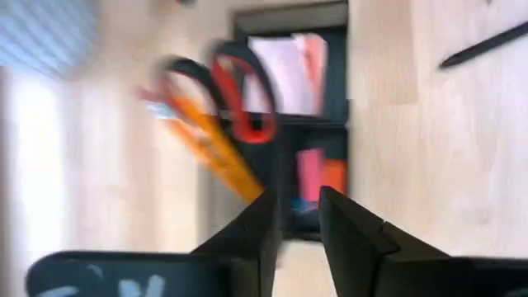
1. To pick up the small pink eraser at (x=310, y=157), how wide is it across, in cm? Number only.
2.2
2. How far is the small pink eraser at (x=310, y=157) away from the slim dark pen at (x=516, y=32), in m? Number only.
0.206
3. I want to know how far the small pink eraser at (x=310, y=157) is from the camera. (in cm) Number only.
25.5
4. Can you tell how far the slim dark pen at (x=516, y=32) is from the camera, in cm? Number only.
22.9
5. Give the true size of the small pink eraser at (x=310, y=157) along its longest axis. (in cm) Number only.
4.8
